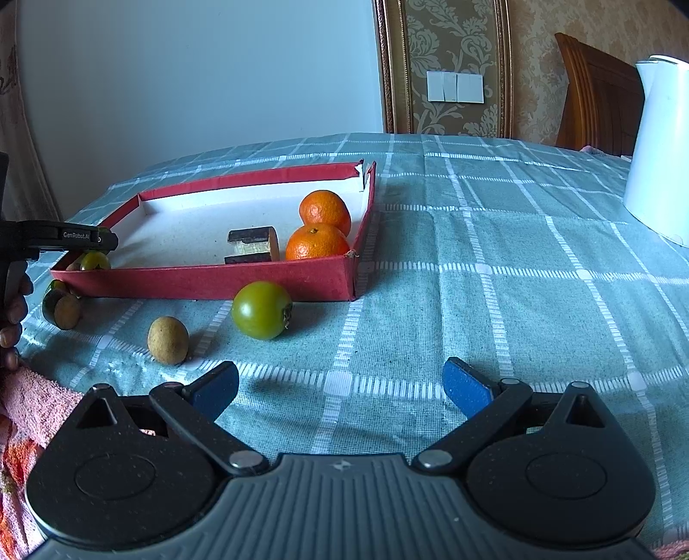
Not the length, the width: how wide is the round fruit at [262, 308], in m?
0.03 meters
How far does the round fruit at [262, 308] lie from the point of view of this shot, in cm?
17 centimeters
